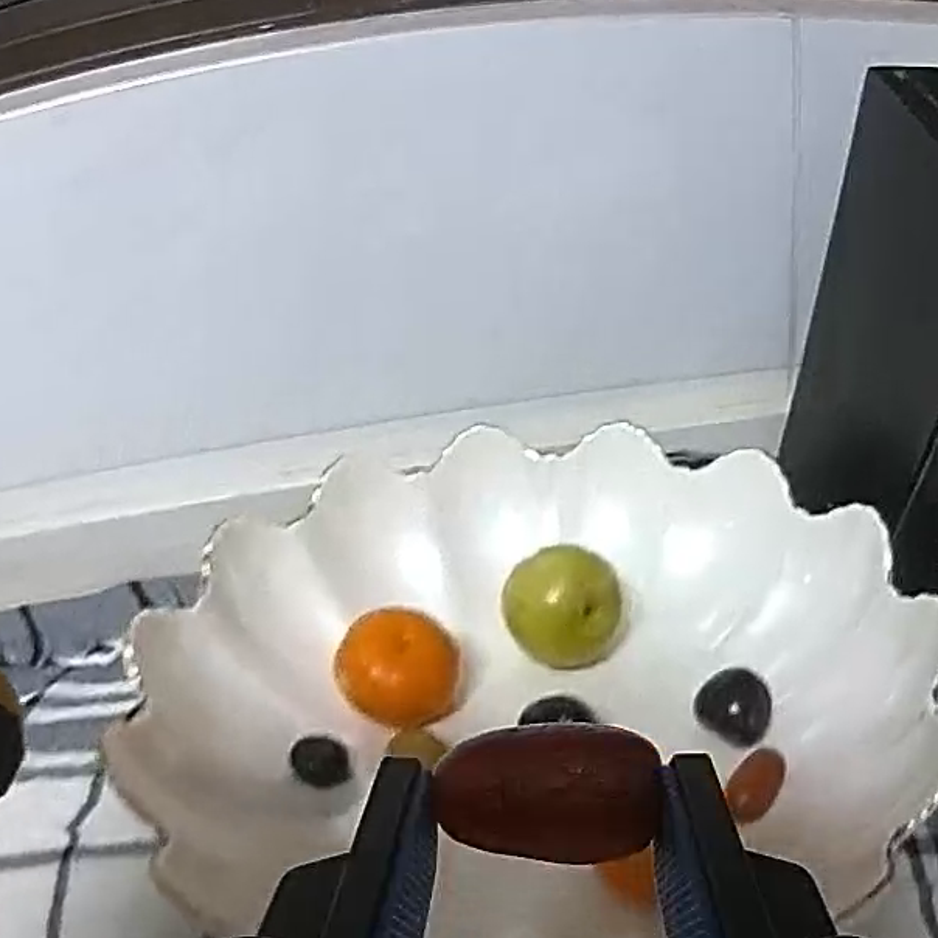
Question: If the green plum were nudged slightly leftward in the image, would it get farther sideways from the black knife block @ (913, 371)?
Answer: yes

Question: To set a sponge in the same half of the image as the part of the white scalloped bowl @ (732, 573), should the robot put it in the left or right half?
Answer: right

Question: If a cover slid in from the right edge of the image, would the black knife block @ (913, 371) be hidden after or before the green plum?
Answer: before

Question: Pushing the white scalloped bowl @ (732, 573) from its right side in the image, would it travel toward the middle or the edge of the photo?
Answer: the middle

Question: If a printer prints this photo starting from its bottom edge, which of the black knife block @ (913, 371) or the green plum gets printed first?
Answer: the green plum

